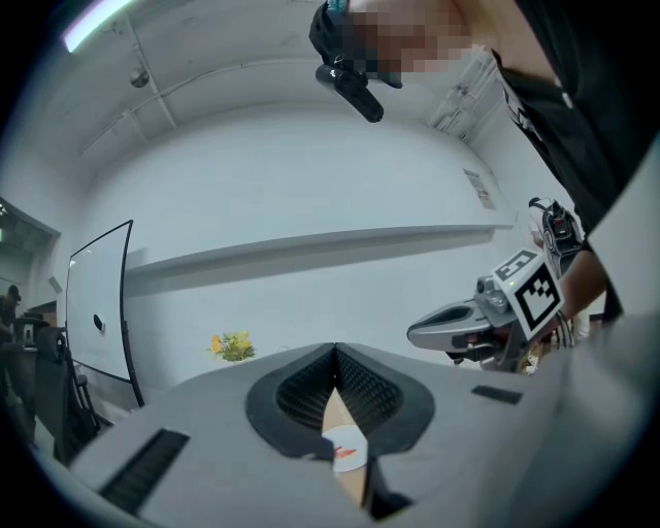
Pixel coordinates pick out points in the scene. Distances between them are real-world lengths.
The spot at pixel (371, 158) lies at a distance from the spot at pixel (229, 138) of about 117.5 centimetres.
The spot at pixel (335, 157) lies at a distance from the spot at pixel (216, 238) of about 96.6 centimetres.
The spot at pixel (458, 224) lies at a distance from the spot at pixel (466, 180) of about 86.9 centimetres.
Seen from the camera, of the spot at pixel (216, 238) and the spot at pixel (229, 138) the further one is the spot at pixel (229, 138).
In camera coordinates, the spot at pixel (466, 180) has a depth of 134.9 centimetres.
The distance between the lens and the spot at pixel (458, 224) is 107.0 centimetres.
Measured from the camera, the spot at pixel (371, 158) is 108.3 centimetres away.
